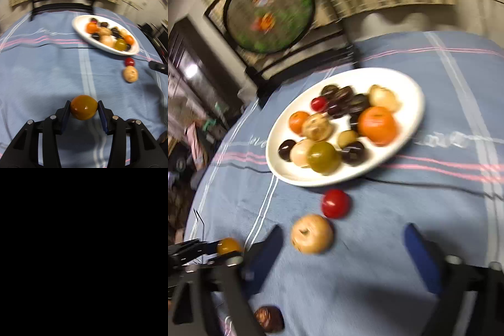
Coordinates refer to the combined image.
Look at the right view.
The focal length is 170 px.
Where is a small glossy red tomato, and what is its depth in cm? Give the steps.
Position in the image: (336, 203)
Endpoints: (320, 204), (351, 204)
Span in pixels = 351 - 320 = 31 px
Real span ~ 3.3 cm
Distance from the camera = focal length * real span / span in pixels = 170 * 3.3 / 31 = 18.1 cm
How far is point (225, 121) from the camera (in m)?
1.394
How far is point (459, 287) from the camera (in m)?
0.049
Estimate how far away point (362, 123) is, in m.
0.190
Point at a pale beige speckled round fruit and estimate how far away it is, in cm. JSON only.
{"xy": [312, 233], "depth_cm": 16.4}
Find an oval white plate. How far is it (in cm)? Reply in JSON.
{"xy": [413, 91], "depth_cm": 19.9}
